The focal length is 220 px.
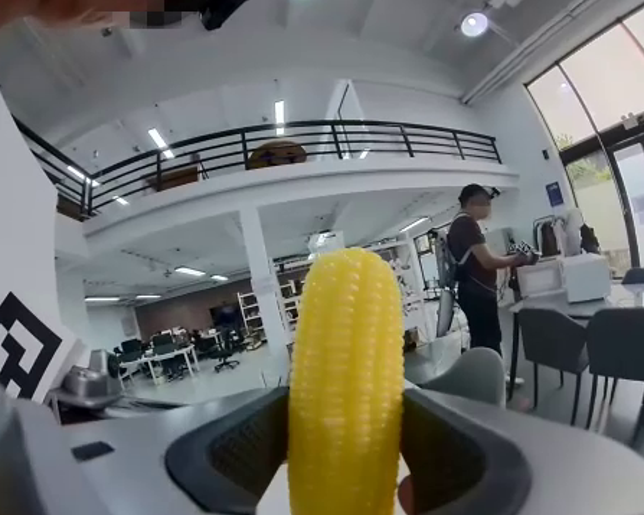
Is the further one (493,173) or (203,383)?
(203,383)

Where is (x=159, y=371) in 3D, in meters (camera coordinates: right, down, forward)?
(-4.682, 3.039, 4.917)

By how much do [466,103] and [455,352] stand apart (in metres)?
5.435

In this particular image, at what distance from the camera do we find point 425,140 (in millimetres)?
3508

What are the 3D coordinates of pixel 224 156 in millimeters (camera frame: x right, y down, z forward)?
(-1420, -1476, 2969)

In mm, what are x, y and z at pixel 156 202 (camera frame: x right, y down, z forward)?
(-2100, -738, 2445)

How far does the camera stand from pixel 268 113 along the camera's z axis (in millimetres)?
5216

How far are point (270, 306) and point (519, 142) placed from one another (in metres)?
5.517

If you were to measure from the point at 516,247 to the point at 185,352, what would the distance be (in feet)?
22.253

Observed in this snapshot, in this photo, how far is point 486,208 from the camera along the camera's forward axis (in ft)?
4.499

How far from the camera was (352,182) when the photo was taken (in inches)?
114.59

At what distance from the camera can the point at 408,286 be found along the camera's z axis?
9.714 feet

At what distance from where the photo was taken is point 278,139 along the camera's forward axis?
327.3 cm

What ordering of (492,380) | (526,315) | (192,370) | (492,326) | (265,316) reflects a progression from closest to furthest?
(492,380)
(526,315)
(492,326)
(265,316)
(192,370)

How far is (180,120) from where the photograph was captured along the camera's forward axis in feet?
15.261

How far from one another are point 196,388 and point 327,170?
15.866ft

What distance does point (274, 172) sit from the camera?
2.691 metres

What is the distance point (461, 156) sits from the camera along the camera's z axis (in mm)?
3527

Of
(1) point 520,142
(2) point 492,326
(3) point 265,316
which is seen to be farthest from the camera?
(1) point 520,142

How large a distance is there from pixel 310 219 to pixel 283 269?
193.3cm

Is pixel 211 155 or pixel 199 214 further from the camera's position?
pixel 211 155

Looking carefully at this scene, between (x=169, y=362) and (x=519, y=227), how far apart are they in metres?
9.247

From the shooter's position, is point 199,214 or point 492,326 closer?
point 492,326
